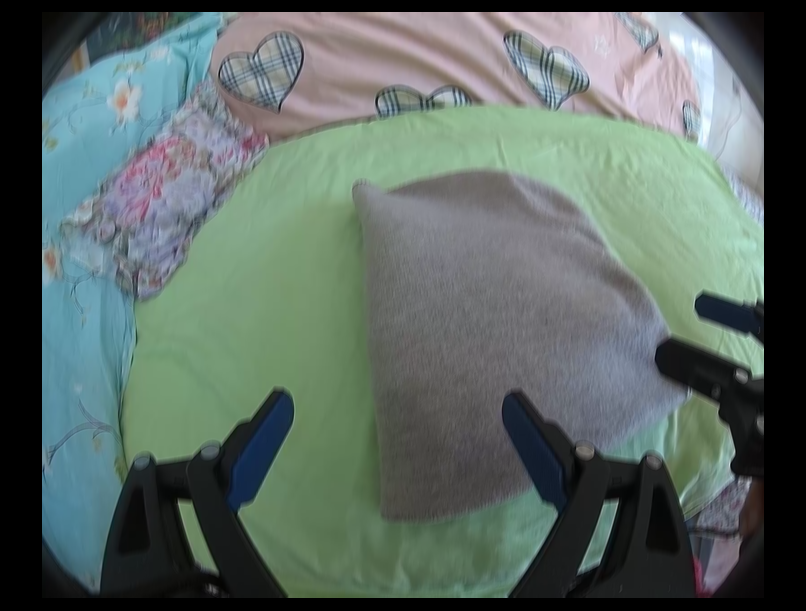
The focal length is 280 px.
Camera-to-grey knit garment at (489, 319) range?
About 156mm
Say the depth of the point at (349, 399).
About 193mm
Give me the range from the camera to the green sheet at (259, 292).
About 281mm
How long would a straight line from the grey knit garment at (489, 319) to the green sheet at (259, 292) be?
About 242mm
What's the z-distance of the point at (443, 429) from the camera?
About 135mm
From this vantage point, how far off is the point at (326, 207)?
About 347mm
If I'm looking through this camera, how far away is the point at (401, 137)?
About 420mm
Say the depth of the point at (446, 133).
About 412mm
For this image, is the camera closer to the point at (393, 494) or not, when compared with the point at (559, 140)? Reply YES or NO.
YES
